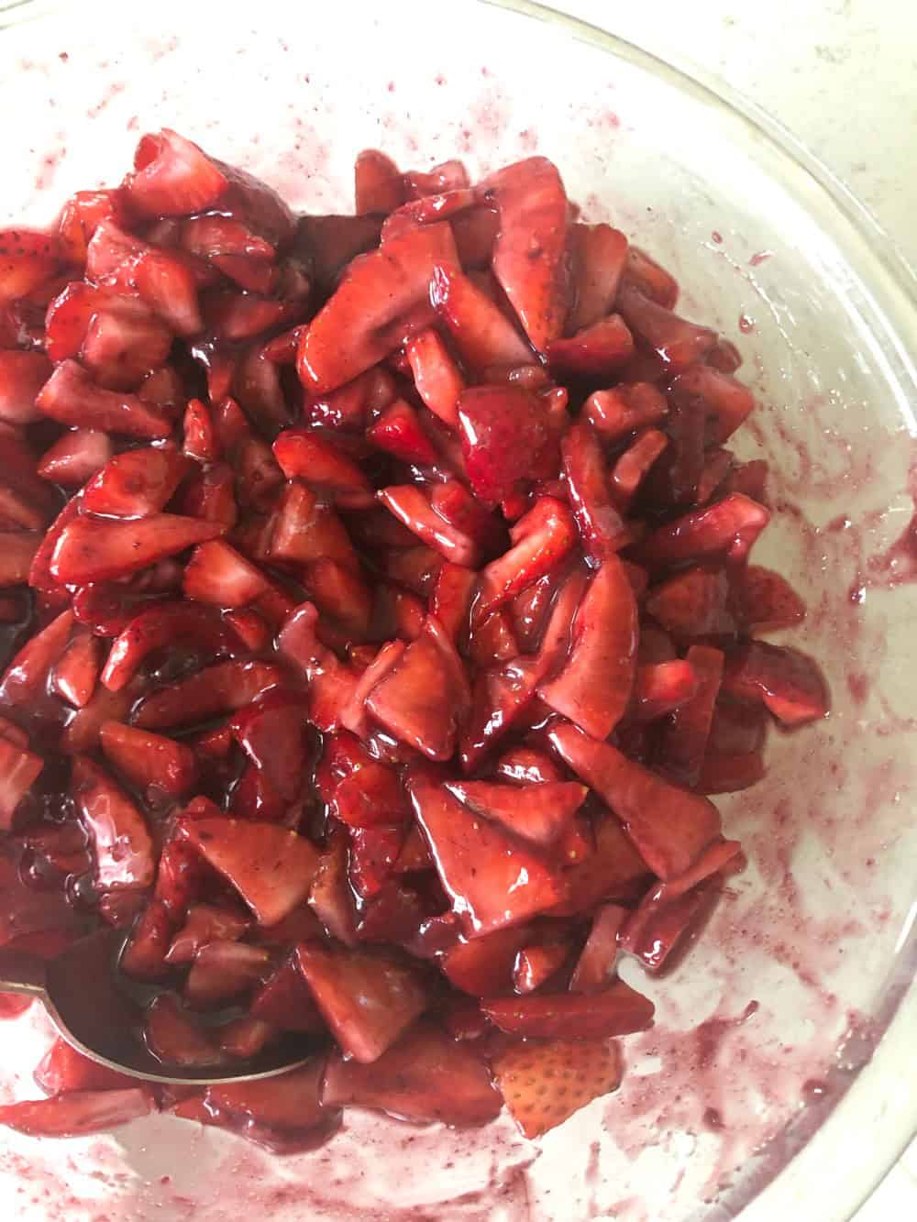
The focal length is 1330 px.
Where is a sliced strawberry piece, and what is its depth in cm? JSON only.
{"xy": [532, 243], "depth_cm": 25.1}
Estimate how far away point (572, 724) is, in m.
0.234
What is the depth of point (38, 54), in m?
0.285
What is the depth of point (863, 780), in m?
0.265
